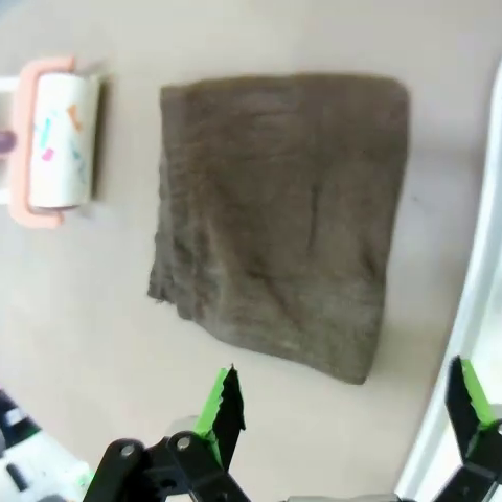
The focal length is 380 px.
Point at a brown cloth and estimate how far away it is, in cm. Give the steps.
Position in the image: (283, 167)
Edges: (269, 353), (287, 77)
Span in the image = √((287 - 269)² + (353 - 77)²) = 277 px
Physical span ≈ 16.3 cm
Depth = focal length · physical span / span in the image = 380 · 16.3 / 277 = 22.4 cm
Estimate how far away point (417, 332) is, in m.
0.197
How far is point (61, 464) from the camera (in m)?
0.556
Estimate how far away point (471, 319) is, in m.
0.164
